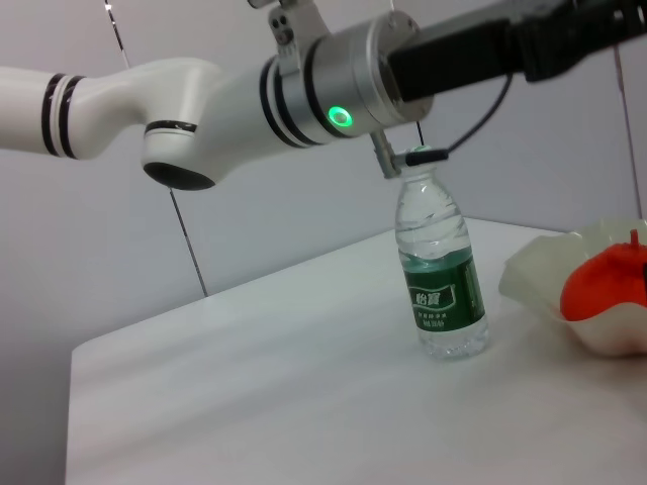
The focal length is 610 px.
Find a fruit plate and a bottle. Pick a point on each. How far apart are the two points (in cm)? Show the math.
Fruit plate: pixel (538, 272), depth ~ 55.5 cm
Bottle: pixel (432, 236), depth ~ 49.1 cm
Gap across the image ~ 11.0 cm
Depth gap = 55.5 - 49.1 = 6.4 cm
Distance = sqrt(gap across the image**2 + depth gap**2) = sqrt(11.0**2 + 6.4**2) = 12.7 cm
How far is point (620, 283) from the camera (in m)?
0.451
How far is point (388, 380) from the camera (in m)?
0.521
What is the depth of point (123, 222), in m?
0.872
